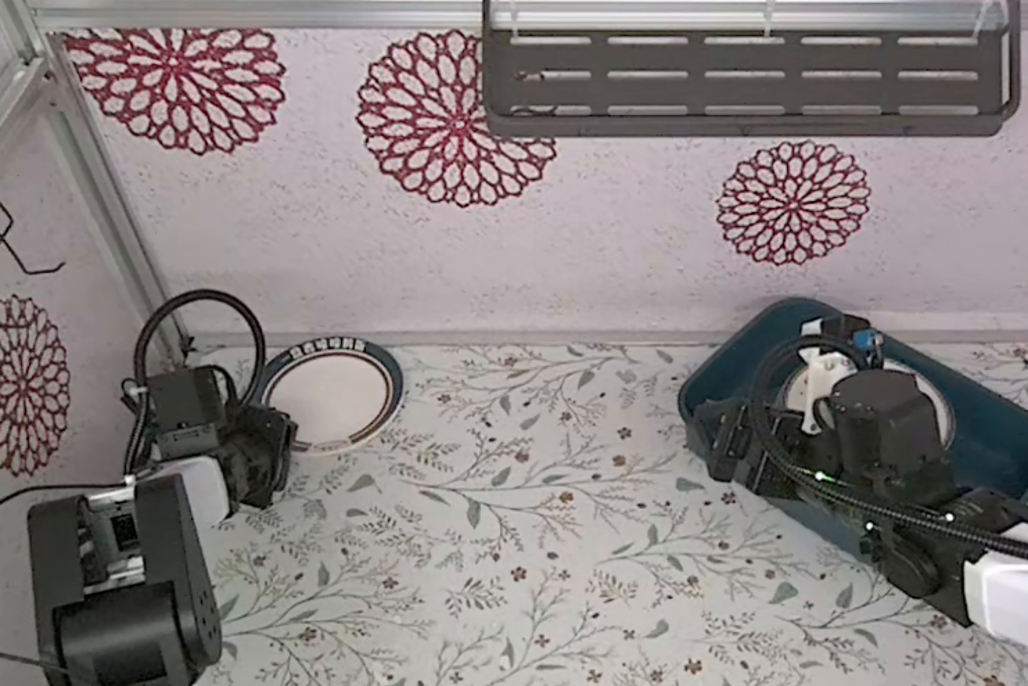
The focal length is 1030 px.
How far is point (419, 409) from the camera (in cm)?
119.0
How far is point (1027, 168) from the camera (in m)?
1.12
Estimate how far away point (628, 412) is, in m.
1.19
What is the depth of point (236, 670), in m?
0.97
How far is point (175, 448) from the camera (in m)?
0.91
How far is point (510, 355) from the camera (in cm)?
123.6
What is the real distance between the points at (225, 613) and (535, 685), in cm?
31.6
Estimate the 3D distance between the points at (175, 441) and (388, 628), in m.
0.26
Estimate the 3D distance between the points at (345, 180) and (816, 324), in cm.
58.4
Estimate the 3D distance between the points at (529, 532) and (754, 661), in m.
0.27
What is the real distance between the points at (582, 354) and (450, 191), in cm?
24.3
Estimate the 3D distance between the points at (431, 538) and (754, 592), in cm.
33.3
